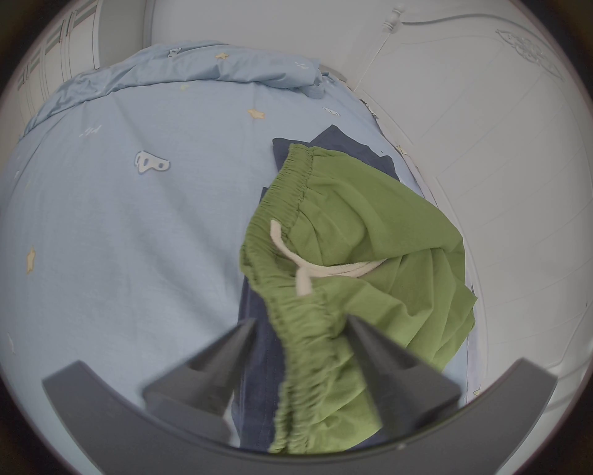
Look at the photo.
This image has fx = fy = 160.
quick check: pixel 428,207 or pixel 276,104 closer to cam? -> Pixel 428,207.
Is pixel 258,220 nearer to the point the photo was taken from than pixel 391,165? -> Yes.
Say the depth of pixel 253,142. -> About 20.4cm.
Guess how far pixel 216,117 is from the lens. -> About 20.7cm.
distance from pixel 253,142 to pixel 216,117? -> About 9.3cm.
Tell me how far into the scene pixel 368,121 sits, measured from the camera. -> About 39.9cm.
